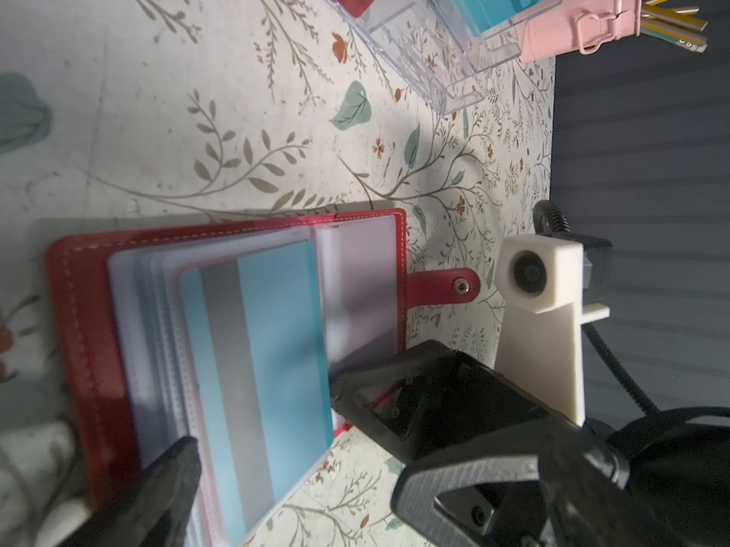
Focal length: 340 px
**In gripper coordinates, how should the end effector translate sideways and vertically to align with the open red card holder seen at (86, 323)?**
Left 71 mm / up 35 mm

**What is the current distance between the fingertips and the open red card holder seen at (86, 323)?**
Roughly 80 mm

